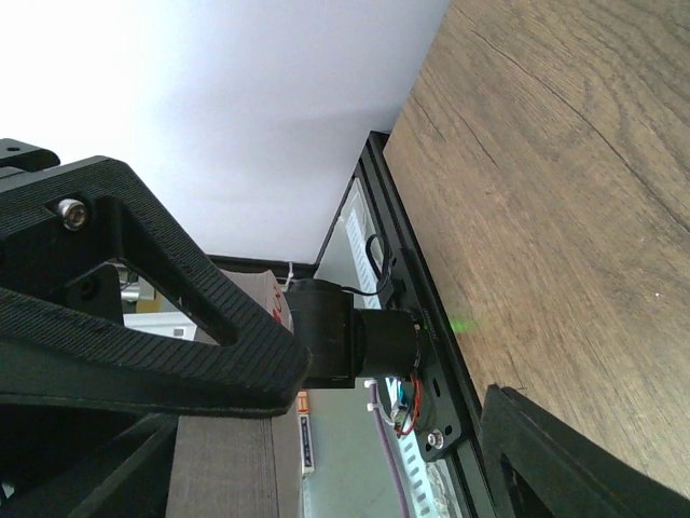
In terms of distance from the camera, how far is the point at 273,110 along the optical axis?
52.9cm

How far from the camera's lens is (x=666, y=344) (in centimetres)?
19.7

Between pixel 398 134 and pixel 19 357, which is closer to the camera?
pixel 19 357

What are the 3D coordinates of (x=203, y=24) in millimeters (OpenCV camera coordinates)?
(-148, -249, 442)

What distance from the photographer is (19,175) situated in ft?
0.30

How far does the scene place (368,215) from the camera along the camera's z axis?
54.9 cm

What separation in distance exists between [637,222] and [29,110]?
60.1 centimetres

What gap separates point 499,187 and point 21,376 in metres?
0.31

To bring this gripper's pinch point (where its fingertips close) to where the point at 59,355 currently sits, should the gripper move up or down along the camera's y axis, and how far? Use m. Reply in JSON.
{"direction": "up", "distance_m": 0.019}

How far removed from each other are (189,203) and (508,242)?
47.8 cm

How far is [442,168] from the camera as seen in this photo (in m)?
0.40

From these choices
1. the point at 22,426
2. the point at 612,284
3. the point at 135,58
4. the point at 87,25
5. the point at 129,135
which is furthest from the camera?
the point at 129,135

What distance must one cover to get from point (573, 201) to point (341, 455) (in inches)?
17.79

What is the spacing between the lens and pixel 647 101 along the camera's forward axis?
0.22 meters

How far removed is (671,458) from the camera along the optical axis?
191mm

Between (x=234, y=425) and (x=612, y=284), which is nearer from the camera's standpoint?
(x=234, y=425)

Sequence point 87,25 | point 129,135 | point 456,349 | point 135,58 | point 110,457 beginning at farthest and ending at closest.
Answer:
point 129,135 > point 135,58 > point 87,25 > point 456,349 > point 110,457

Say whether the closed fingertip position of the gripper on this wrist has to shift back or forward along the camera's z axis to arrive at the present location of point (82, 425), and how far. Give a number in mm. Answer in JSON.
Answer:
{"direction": "forward", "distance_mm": 36}

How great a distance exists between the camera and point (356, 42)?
48.0 centimetres

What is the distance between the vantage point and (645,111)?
0.22 m

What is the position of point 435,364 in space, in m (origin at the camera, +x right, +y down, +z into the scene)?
(0.078, 0.090, 0.358)

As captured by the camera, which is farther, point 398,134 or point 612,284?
point 398,134

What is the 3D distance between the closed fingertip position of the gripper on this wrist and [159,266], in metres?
0.06

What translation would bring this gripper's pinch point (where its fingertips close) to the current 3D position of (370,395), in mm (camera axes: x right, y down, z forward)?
(30, 124, 394)

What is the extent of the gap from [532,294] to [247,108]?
40.4 cm

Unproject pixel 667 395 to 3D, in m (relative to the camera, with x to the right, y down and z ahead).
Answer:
(0.152, 0.064, 0.194)

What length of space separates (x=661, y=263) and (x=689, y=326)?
0.03 meters
